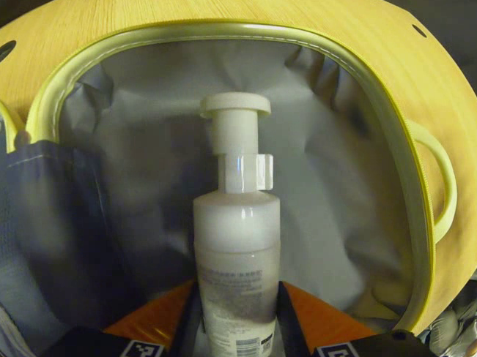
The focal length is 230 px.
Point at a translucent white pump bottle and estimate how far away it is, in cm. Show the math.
Pixel: (236, 212)
Endpoints: (194, 229), (279, 229)
Apparent span = 279 - 194 = 85 px
Physical span ≈ 3.6 cm
Distance from the camera = focal length · physical span / apparent span = 230 · 3.6 / 85 = 9.7 cm
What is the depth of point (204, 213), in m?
0.09
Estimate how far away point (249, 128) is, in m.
0.09
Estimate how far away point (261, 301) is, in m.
0.10
